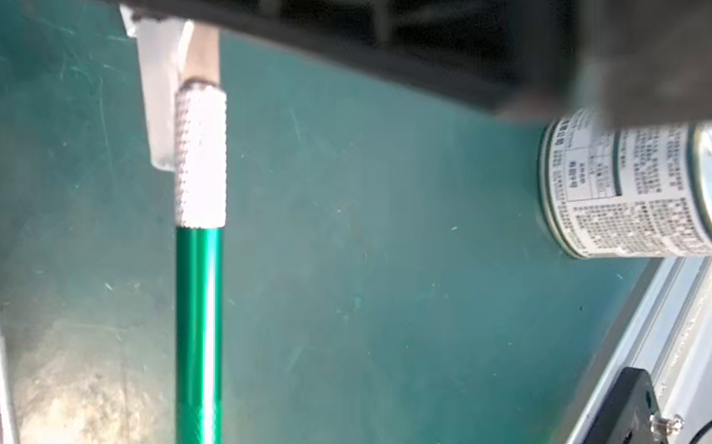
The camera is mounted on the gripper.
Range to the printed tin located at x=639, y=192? roughly 28.3 cm
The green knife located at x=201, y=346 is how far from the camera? roughly 8.6 cm
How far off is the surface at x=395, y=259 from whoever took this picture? roughly 22.2 cm
